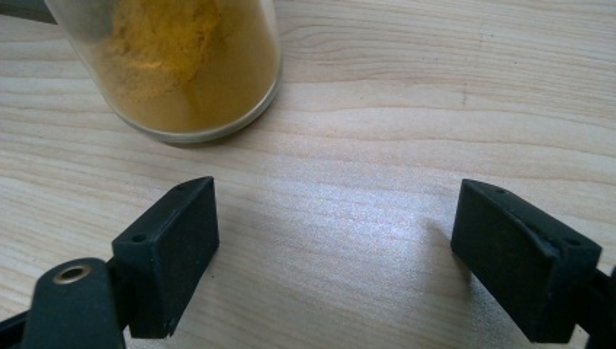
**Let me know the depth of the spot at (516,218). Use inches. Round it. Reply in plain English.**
Looks like 3 in.

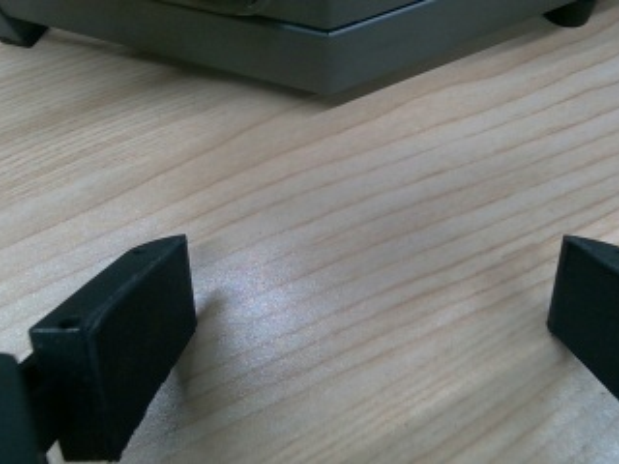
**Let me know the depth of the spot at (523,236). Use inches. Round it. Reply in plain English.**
Looks like 4 in.

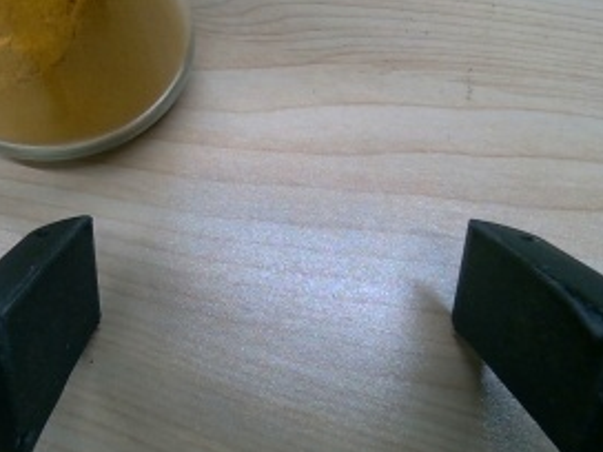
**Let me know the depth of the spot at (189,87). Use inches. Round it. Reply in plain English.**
Looks like 6 in.

